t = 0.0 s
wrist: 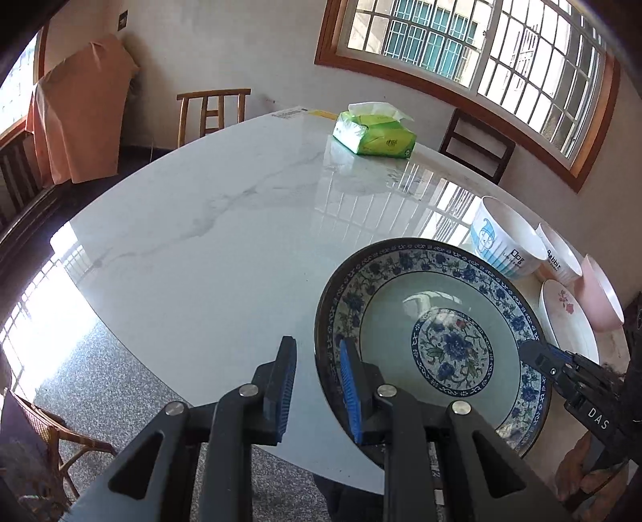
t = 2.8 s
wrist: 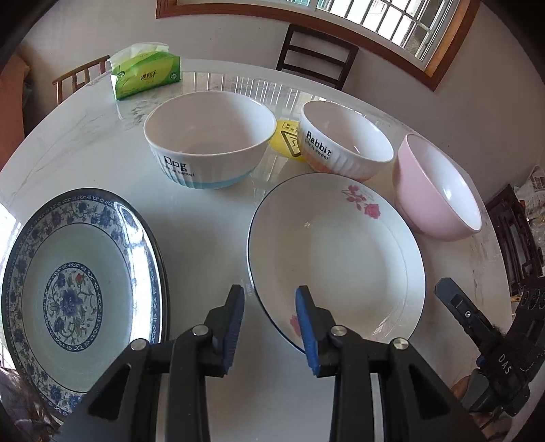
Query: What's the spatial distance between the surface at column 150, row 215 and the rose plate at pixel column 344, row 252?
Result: 175 mm.
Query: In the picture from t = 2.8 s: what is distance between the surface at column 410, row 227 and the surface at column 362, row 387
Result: 227 mm.
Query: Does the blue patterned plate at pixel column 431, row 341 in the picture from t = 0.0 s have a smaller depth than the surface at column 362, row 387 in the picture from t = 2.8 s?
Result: No.
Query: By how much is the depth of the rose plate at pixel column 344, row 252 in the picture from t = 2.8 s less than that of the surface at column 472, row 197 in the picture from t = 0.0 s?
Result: 195 mm.
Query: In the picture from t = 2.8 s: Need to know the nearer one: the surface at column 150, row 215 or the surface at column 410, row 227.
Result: The surface at column 150, row 215.
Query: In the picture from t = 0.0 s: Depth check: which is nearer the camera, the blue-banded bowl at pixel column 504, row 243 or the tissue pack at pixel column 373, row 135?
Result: The blue-banded bowl.
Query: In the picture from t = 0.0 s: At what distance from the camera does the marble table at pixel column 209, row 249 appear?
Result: 194 mm.
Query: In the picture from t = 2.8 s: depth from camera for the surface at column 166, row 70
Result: 251 mm.
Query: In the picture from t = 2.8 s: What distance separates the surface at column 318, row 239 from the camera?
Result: 183 mm.
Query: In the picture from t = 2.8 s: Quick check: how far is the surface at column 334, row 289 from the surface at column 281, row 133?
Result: 203 mm.
